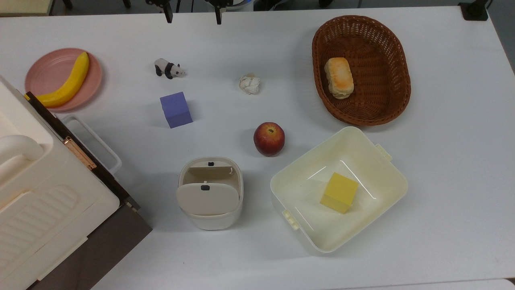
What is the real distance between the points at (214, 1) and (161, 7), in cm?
9.8
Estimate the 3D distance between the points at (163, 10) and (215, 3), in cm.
9.6
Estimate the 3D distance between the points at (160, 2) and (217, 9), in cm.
10.0
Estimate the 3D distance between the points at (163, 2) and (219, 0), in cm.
9.7
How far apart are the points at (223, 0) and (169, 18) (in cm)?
11.1
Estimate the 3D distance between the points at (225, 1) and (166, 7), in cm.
10.9
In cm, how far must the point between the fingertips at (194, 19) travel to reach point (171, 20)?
4.4
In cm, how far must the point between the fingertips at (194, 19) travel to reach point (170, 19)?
4.4
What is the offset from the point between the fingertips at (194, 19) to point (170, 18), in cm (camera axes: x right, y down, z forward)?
-4.3, 0.2, -1.1
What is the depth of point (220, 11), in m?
0.64
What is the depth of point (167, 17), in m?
0.65
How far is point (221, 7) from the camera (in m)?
0.63
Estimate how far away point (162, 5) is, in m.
0.63
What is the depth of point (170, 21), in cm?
66.3
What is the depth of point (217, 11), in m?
0.64
